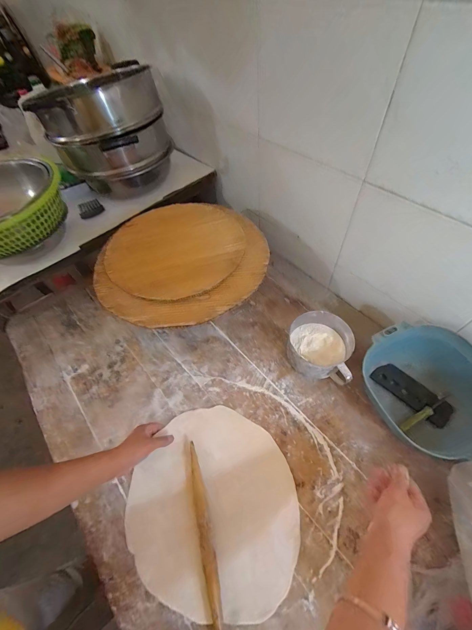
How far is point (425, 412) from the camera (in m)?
0.553
